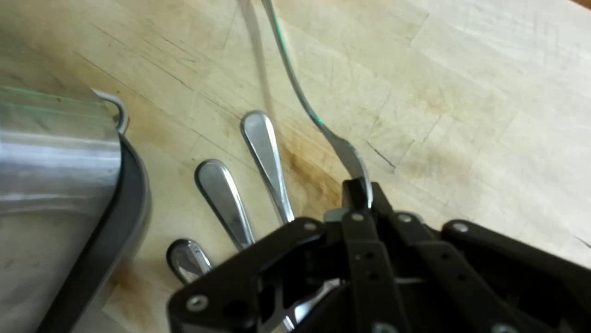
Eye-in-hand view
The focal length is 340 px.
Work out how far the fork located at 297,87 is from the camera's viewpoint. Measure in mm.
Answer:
218mm
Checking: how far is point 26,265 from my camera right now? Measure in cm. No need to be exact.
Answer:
14cm
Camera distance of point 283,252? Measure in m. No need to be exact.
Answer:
0.11m
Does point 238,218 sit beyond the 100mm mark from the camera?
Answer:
yep
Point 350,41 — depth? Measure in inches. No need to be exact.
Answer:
8in
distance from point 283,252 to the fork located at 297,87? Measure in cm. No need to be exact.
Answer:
14cm
